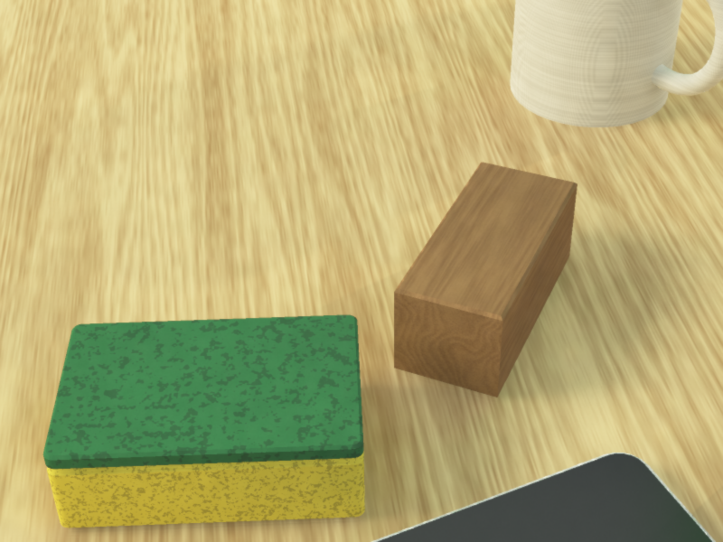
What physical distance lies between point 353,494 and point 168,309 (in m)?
0.13

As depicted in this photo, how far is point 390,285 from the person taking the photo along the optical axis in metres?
0.49

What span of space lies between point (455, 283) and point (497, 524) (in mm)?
90

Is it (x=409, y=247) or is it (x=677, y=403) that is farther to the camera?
(x=409, y=247)

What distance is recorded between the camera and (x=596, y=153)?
0.57 meters

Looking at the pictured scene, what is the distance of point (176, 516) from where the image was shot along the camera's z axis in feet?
1.28

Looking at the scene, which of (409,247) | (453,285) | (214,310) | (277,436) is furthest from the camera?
(409,247)

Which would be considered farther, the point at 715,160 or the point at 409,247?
the point at 715,160

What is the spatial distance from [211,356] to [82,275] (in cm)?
11.5

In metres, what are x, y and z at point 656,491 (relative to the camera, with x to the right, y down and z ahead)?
(0.095, 0.071, 0.393)

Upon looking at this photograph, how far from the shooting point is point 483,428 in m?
0.43

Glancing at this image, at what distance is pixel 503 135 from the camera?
58.1 centimetres

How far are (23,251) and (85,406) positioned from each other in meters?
0.14

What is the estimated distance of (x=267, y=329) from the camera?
1.374 feet

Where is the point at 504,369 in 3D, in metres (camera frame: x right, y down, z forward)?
(0.051, 0.035, 0.438)

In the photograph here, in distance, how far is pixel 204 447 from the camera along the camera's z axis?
375 millimetres

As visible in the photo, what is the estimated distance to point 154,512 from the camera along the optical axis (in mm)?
390

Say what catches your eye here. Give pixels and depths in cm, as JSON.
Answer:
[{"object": "sponge", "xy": [208, 422], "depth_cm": 38.4}]
